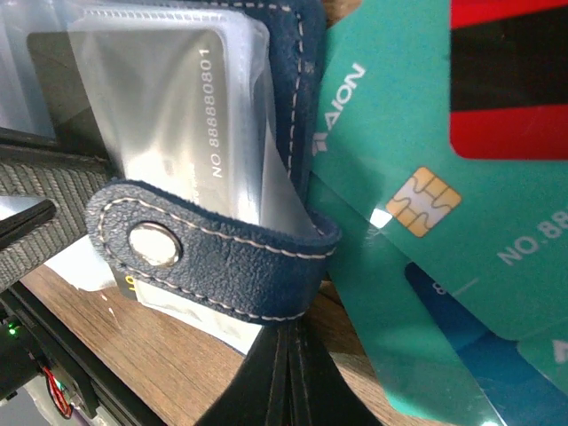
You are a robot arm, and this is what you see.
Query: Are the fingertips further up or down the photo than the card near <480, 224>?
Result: Down
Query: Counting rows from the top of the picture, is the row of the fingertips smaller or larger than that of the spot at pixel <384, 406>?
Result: Smaller
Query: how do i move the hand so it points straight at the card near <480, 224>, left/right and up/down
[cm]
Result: Right by 3.0 centimeters, up by 4.7 centimeters
